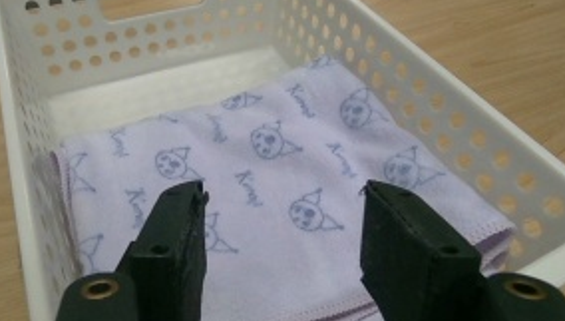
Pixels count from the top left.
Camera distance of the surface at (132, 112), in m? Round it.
0.31 m
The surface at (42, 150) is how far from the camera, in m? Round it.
0.22 m
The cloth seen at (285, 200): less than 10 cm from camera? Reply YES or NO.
NO
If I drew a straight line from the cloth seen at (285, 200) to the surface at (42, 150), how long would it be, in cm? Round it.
13 cm
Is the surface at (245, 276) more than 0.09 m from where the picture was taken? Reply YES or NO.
YES
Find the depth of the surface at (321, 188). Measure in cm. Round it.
24 cm
